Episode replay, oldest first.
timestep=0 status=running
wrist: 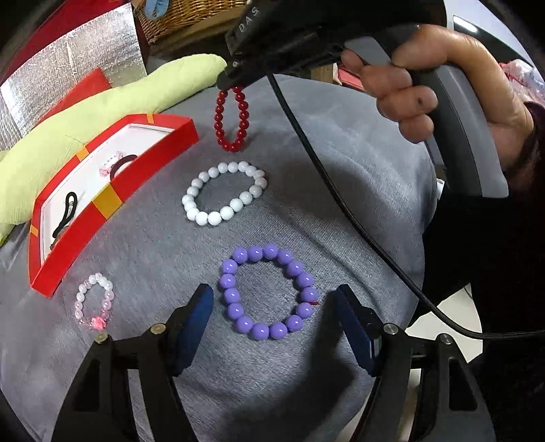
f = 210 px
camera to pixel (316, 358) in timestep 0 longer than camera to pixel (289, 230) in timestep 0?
No.
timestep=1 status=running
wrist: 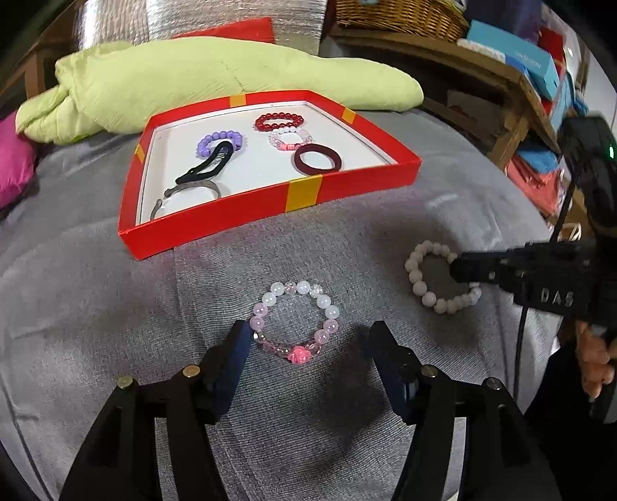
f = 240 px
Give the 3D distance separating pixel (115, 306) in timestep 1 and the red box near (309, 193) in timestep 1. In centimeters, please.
16.0 cm.
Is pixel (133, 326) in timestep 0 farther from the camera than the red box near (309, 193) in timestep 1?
No.
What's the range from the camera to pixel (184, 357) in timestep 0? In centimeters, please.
6.8 cm.
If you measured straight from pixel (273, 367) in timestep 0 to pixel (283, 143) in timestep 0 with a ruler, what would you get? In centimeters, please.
19.6 cm.
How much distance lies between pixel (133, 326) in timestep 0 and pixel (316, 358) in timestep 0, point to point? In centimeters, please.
11.5 cm.
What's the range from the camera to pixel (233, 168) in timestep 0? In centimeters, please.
17.6 cm.
